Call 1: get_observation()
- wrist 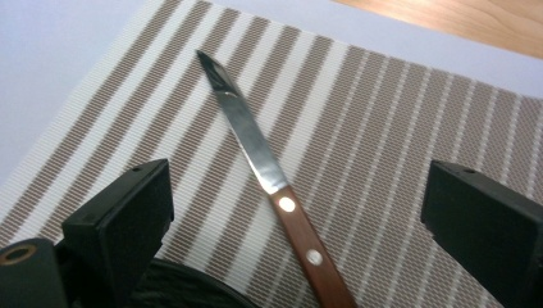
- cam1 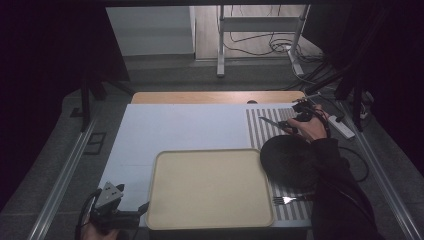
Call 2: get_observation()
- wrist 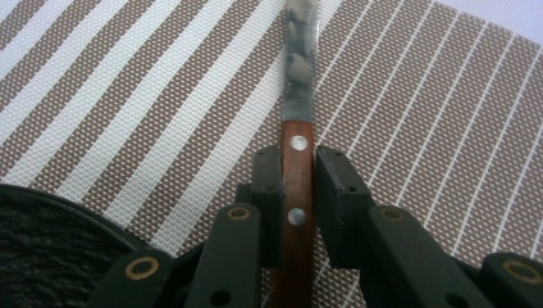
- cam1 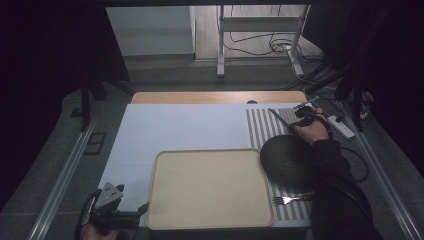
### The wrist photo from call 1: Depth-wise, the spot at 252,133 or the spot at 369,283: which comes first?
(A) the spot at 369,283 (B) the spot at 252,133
A

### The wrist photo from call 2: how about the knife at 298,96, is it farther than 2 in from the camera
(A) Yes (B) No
A

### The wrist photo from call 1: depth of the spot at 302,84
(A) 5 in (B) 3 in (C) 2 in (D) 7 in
D

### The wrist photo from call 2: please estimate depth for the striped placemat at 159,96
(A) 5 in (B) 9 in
A

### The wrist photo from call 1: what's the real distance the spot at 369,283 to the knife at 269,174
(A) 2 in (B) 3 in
B

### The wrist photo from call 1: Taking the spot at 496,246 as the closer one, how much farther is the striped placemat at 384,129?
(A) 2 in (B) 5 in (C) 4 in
C

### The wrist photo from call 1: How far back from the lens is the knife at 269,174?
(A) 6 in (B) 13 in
A

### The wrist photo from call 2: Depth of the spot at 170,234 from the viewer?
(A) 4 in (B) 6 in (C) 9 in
A

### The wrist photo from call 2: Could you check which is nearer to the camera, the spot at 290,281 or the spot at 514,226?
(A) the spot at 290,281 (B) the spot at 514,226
A

